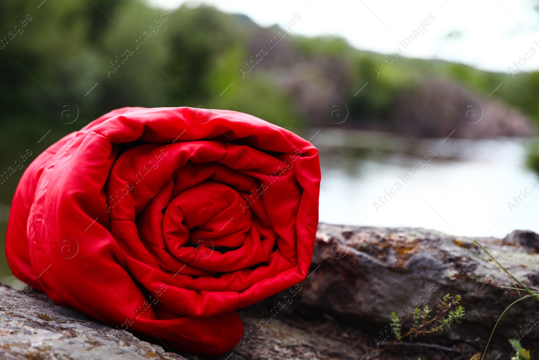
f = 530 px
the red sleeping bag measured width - 28 centimetres
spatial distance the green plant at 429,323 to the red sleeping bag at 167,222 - 29 centimetres
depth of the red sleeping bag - 48 centimetres
